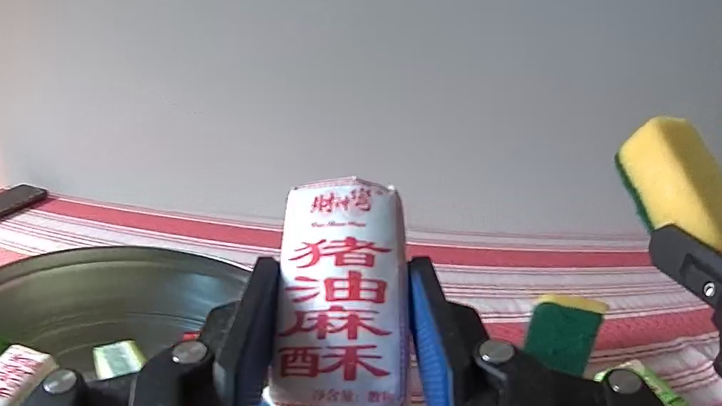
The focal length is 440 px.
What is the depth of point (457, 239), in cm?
55.1
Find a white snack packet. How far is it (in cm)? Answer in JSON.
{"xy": [342, 307], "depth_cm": 10.3}
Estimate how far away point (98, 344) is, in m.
0.272
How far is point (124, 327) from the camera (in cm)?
29.4
